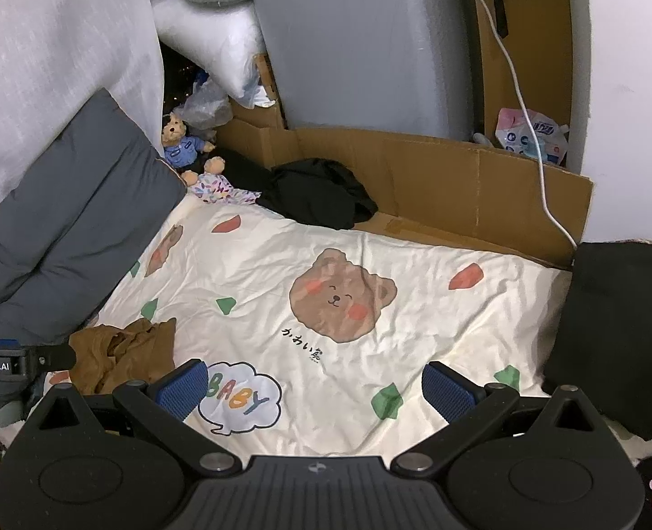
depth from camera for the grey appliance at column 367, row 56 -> about 64.0 cm
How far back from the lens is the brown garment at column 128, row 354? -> about 57.1 cm
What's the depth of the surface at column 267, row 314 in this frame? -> about 64.7 cm
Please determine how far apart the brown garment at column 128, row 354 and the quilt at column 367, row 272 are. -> about 51.4 cm
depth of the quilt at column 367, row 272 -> about 67.3 cm
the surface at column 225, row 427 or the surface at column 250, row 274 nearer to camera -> the surface at column 225, row 427
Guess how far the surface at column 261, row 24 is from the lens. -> about 71.7 cm
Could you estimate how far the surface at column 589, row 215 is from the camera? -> about 47.9 cm
